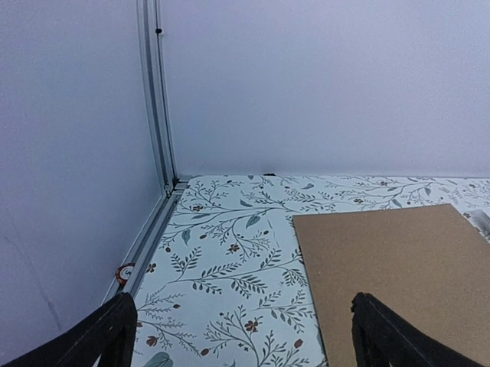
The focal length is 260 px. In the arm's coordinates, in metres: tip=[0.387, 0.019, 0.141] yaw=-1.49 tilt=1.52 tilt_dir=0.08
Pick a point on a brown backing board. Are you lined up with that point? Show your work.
Brown backing board: pixel (421, 259)
Where the gripper would land if it went straight down: below the picture
Offset right in the picture ≈ 0.225 m
Offset up in the picture ≈ 0.130 m
Picture right, in the arm's axes = (cos(yaw), sin(yaw)) = (cos(-1.49), sin(-1.49)) = (0.081, -0.997)
Picture up, in the arm's axes = (-sin(yaw), cos(yaw)) = (0.997, 0.081)
Move = offset right * picture right + offset up * picture up = 0.225 * (0.081, -0.997) + 0.130 * (0.997, 0.081) = (0.148, -0.214) m
Goal = tip + move = (0.387, 0.019) + (0.148, -0.214) = (0.535, -0.195) m
Distance to move = sqrt(0.148^2 + (-0.214)^2) = 0.260 m
Lined up (within 0.02 m)? 0.260 >= 0.02, so no
